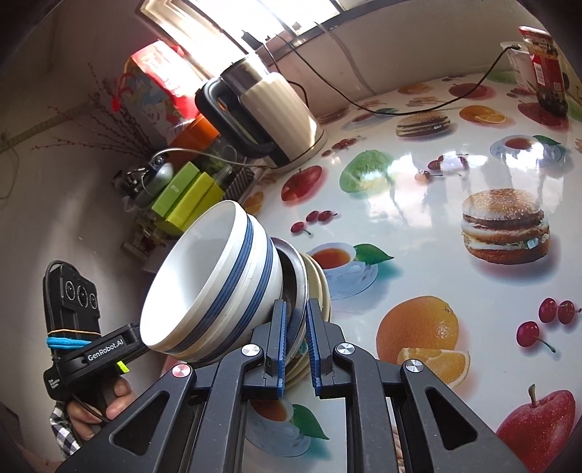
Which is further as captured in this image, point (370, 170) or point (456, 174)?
point (370, 170)

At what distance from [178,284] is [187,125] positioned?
19.61 inches

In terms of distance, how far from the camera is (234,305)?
3.94 inches

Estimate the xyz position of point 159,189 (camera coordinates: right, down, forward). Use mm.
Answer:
(-328, -145, 479)

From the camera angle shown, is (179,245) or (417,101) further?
(417,101)

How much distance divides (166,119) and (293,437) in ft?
2.374

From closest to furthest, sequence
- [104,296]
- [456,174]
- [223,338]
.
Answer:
1. [223,338]
2. [456,174]
3. [104,296]

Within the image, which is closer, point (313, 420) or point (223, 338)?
point (223, 338)

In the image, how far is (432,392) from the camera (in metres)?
0.050

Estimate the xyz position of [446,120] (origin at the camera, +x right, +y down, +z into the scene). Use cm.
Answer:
(23.1, -18.7, 23.0)

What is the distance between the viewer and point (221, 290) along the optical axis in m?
0.096

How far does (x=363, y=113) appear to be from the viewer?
1.294ft

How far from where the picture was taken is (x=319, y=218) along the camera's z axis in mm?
282

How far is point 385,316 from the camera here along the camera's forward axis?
0.162m

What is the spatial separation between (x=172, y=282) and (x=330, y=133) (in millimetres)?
415

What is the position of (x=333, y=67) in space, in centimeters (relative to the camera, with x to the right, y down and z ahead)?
(10.4, -42.8, 40.1)

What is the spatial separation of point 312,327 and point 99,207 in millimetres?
1141

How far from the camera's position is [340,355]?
73mm

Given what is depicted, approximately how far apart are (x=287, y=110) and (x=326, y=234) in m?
0.248

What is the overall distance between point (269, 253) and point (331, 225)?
15.0cm

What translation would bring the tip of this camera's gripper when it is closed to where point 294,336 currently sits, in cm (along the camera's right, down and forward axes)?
(0.1, 1.3, -1.2)

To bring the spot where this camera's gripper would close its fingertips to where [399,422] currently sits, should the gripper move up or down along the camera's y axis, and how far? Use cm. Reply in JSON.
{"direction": "down", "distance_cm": 2.3}

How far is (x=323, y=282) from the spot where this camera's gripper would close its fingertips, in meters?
0.062

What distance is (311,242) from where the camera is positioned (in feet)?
0.877

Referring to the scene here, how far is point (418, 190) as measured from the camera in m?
0.206

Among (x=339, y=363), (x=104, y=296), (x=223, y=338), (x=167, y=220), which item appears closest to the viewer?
(x=339, y=363)

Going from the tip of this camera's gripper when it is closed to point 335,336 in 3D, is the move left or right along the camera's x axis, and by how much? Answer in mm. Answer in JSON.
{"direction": "right", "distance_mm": 18}
